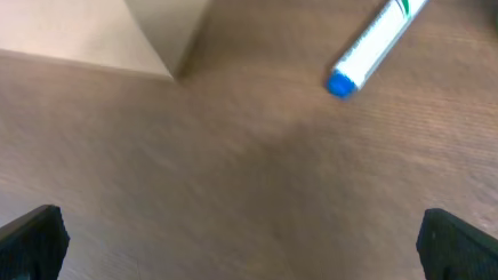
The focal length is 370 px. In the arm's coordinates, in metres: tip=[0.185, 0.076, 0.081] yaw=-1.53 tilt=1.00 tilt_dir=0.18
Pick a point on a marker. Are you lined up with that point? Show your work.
Marker: at (356, 65)
Going straight down, the gripper lands at: (287, 265)
Offset right in the picture ≈ 0.045 m
Offset up in the picture ≈ 0.095 m
Picture right, in the arm's axes = (cos(yaw), sin(yaw)) = (cos(-1.53), sin(-1.53)) = (0.041, -0.999)
Picture up, in the arm's axes = (-sin(yaw), cos(yaw)) = (0.999, 0.041)
Move = offset right × picture right + offset up × picture up = 0.045 × (0.041, -0.999) + 0.095 × (0.999, 0.041) = (0.097, -0.041) m
Target = tip + move = (0.185, 0.076) + (0.097, -0.041) = (0.282, 0.035) m
Length of the move = √(0.097² + (-0.041)²) = 0.105 m
Lined up (within 0.02 m)? 0.105 ≥ 0.02, so no
